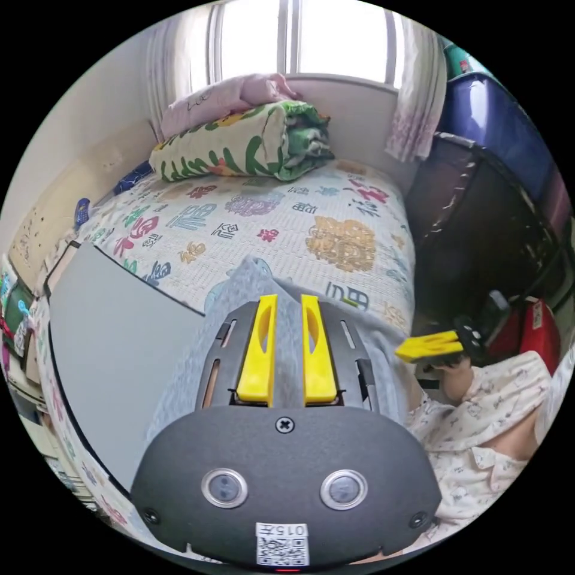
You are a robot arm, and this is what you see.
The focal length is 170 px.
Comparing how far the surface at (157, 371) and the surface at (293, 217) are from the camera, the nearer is the surface at (157, 371).
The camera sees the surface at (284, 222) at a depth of 0.47 meters.
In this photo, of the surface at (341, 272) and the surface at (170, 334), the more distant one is the surface at (341, 272).
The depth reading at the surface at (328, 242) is 0.42 meters.
